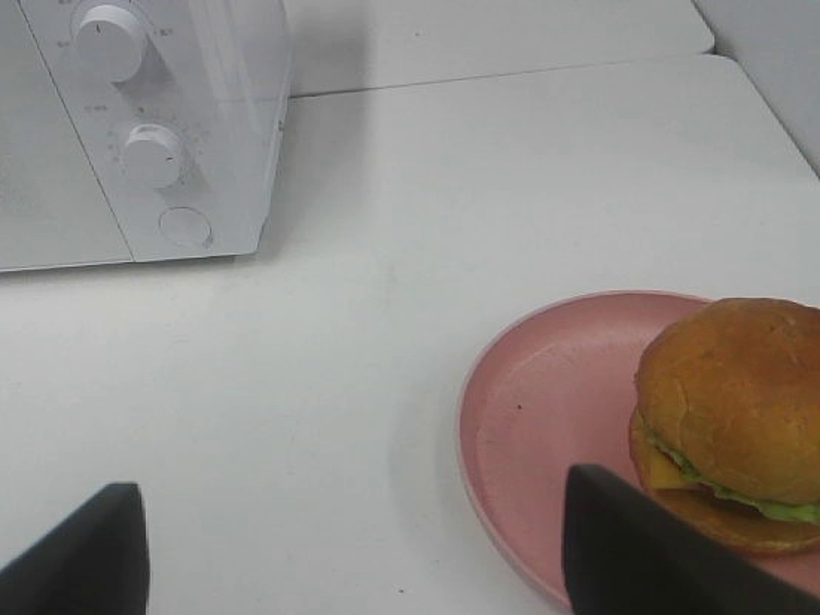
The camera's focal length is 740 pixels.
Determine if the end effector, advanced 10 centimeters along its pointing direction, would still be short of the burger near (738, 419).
Yes.
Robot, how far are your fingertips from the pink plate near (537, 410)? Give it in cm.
The fingertips are 32.1 centimeters from the pink plate near (537, 410).
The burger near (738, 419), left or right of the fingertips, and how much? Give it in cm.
Should be 16.8 centimeters to the right.
